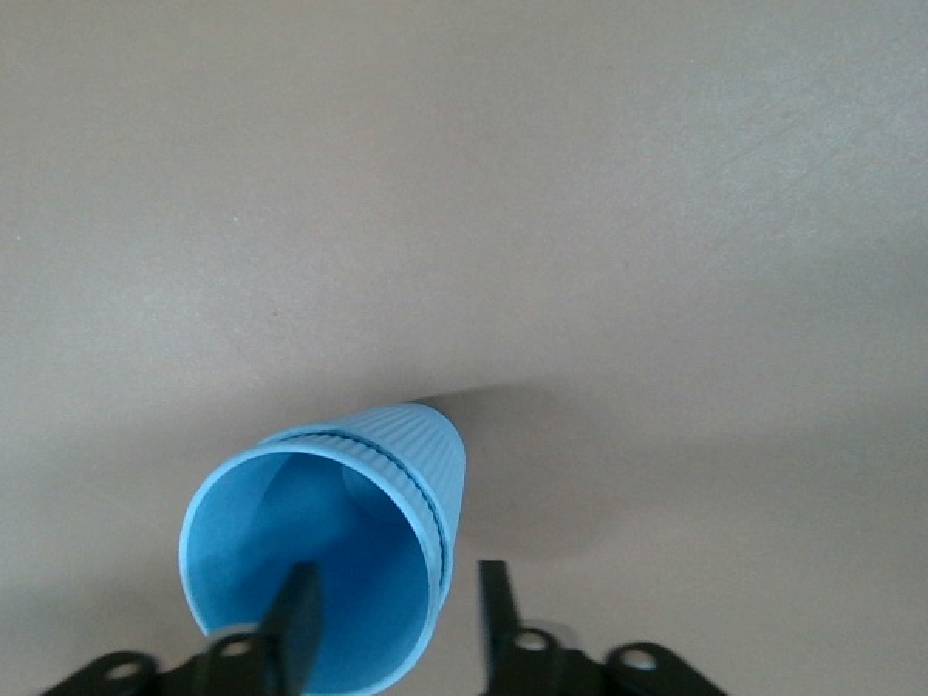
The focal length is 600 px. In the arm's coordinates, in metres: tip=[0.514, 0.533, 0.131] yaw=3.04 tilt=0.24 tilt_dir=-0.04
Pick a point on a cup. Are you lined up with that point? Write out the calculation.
Cup: pixel (356, 494)
Where the gripper would land: (470, 472)
Offset right in the picture: about -0.050 m
Offset up in the picture: about -0.009 m
Picture right, in the arm's axes = (cos(yaw), sin(yaw)) = (cos(3.04), sin(3.04)) = (-0.995, 0.101)
Picture up, in the arm's axes = (-sin(yaw), cos(yaw)) = (-0.101, -0.995)
Move = offset right * picture right + offset up * picture up = -0.050 * (-0.995, 0.101) + (-0.009) * (-0.101, -0.995) = (0.051, 0.004) m
Target = tip + move = (0.514, 0.533) + (0.051, 0.004) = (0.565, 0.537) m
Length of the move = sqrt(0.051^2 + 0.004^2) = 0.051 m
Lined up (within 0.02 m)? 0.051 >= 0.02, so no
